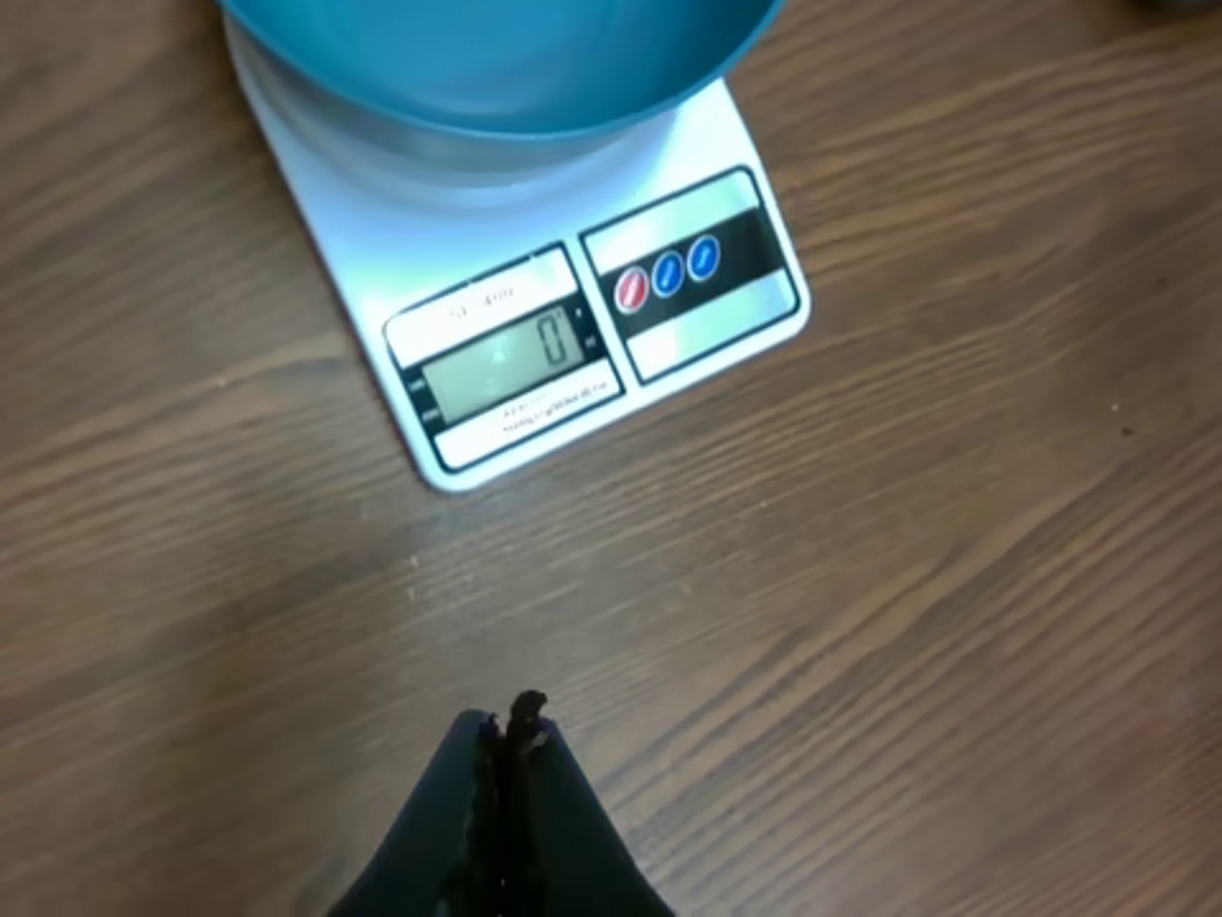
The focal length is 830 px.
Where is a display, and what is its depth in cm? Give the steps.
Pixel: (515, 357)
Edge pixels: (436, 396), (574, 331)
Size in pixels = sqrt((574 - 436)**2 + (396 - 331)**2) = 153 px
True size ~ 5.1 cm
Depth = focal length * true size / size in pixels = 830 * 5.1 / 153 = 27.7 cm
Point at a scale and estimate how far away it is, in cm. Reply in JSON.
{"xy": [558, 289], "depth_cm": 27.4}
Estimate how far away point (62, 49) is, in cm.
27.2
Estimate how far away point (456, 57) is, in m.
0.259
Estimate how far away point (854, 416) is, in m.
0.311
